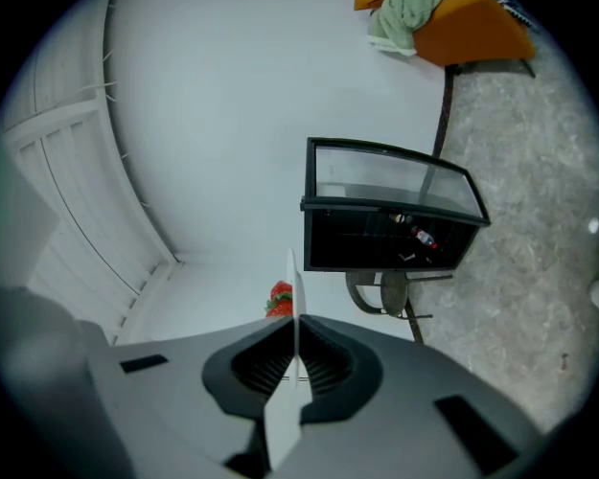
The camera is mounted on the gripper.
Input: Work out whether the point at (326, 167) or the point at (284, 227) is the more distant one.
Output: The point at (284, 227).
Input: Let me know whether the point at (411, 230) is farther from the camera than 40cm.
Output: Yep.
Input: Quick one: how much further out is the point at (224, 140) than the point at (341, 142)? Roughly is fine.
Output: 23cm.
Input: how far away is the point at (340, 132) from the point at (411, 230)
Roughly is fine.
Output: 79cm.
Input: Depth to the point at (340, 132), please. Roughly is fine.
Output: 78cm.
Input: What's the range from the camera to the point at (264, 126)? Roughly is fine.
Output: 78cm.
